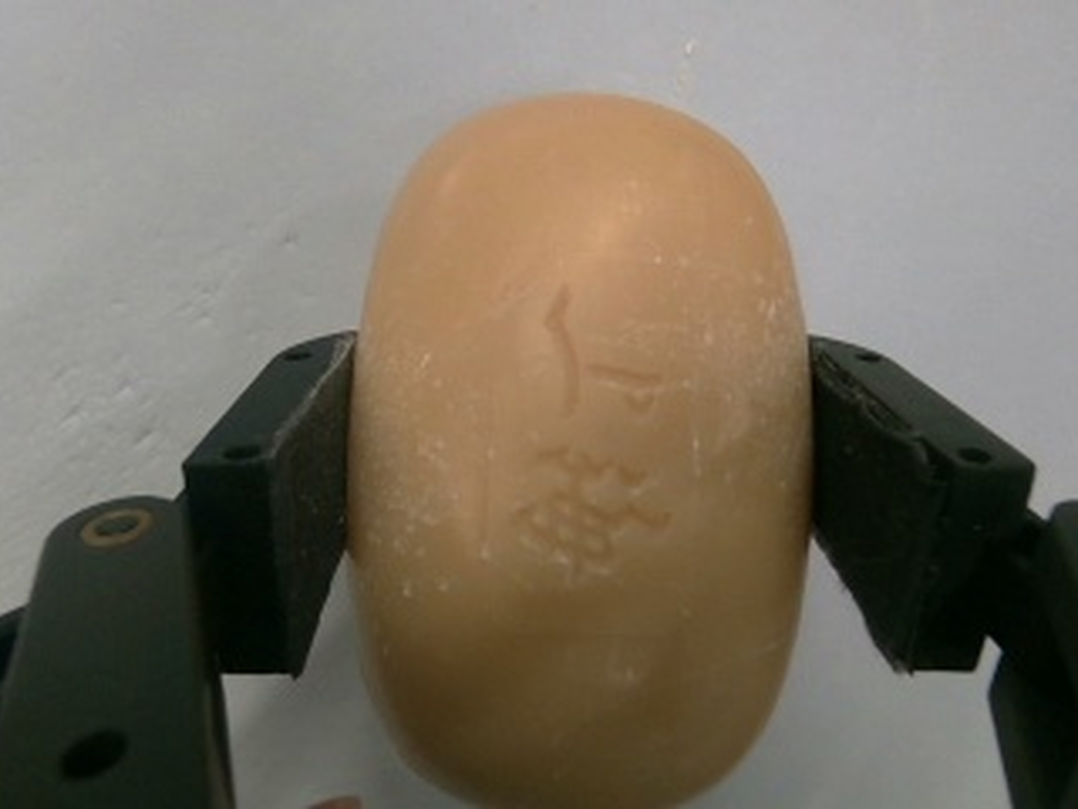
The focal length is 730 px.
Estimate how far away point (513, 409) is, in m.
0.082
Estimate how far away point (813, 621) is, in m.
0.130
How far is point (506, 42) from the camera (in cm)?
13.8
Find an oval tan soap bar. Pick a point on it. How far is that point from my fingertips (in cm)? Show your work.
Where the fingertips would meet: at (561, 373), depth ≈ 10.8 cm
Oval tan soap bar: at (581, 409), depth ≈ 8.1 cm
Forward = object depth − fingertip depth = 8.1 − 10.8 = -2.7 cm
Right of the fingertips ≈ 0.1 cm
Down from the fingertips ≈ 0.5 cm
Distance = √(forward² + right² + down²) = √((-2.7)² + 0.1² + 0.5²) = 2.7 cm
